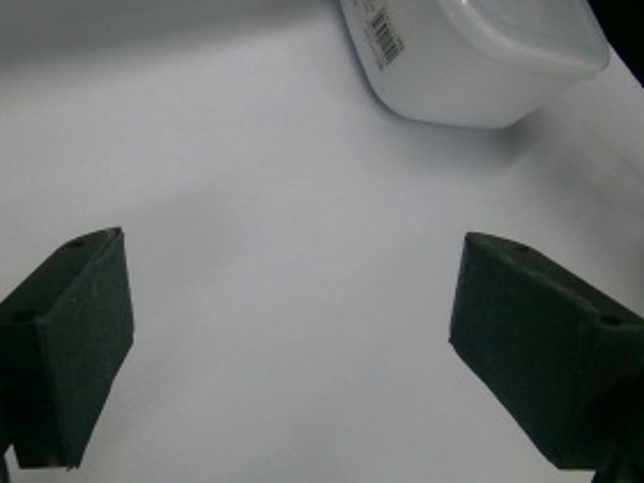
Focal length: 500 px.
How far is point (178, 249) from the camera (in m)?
0.178
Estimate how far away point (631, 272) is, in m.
0.328
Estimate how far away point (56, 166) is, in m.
0.167
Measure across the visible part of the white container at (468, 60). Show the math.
Physical size ≈ 12.2 cm
Edge pixels: (364, 64), (606, 64)
Apparent size = 606 − 364 = 242 px
